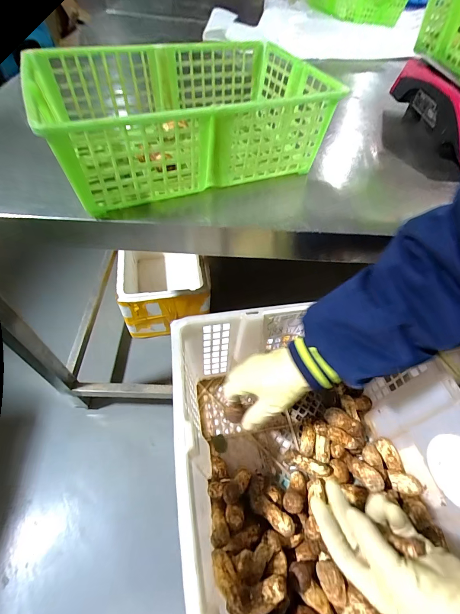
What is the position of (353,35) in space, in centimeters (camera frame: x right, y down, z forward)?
(39.2, -85.8, 92.9)

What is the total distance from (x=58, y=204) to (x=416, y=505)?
605mm

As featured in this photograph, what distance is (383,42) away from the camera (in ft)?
3.26

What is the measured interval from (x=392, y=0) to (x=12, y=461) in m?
1.79

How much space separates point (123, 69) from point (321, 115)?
0.27 metres

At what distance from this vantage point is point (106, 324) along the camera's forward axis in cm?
101.6

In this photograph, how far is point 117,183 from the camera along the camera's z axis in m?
0.32

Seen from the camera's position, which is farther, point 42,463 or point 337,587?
point 42,463

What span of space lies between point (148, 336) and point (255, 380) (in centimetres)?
78.0

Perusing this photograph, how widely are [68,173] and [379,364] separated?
37.1 cm

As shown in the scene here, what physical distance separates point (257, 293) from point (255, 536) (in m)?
0.47

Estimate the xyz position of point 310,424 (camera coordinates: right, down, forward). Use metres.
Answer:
(0.131, 0.190, 0.476)

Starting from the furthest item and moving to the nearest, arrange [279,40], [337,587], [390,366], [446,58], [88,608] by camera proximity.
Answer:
[279,40]
[88,608]
[446,58]
[337,587]
[390,366]

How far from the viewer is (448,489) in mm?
387

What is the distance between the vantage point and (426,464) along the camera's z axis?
1.376 ft

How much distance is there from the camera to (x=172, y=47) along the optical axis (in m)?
0.40

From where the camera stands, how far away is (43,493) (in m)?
0.79

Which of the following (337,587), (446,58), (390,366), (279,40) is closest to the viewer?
(390,366)

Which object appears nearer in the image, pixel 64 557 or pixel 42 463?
pixel 64 557

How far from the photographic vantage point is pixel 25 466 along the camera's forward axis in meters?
0.84

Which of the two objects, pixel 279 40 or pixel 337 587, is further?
pixel 279 40

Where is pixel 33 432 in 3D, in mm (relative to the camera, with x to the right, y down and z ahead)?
(-591, 376, 883)

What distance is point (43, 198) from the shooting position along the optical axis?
35.9 centimetres
